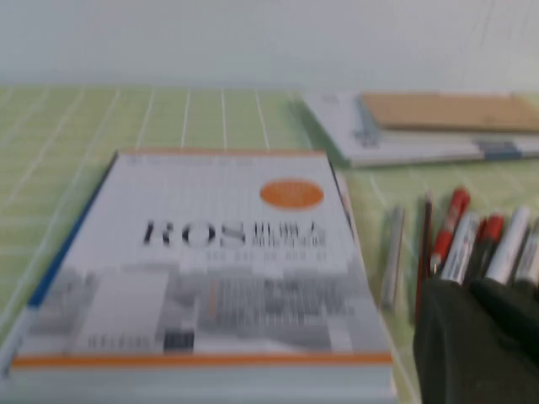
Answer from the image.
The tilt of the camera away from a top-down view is 60 degrees.
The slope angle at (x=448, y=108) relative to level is 2 degrees.
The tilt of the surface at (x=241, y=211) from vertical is 89 degrees.
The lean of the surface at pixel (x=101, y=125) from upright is 90 degrees.
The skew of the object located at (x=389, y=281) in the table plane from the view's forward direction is 15 degrees.
